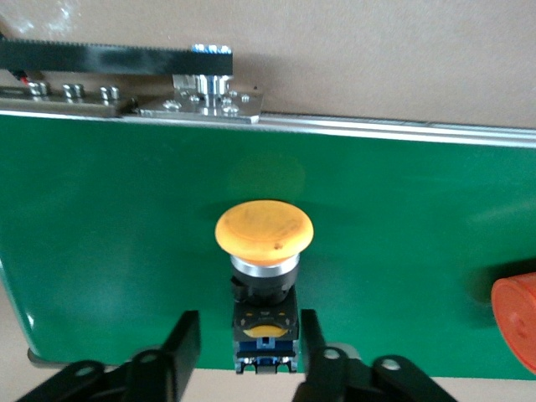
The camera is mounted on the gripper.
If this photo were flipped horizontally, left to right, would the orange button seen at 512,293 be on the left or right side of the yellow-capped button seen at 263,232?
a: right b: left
b: left
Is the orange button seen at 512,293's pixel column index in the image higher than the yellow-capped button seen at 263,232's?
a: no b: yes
b: yes
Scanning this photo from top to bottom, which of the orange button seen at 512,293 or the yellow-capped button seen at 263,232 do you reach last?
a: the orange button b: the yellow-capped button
a: the orange button
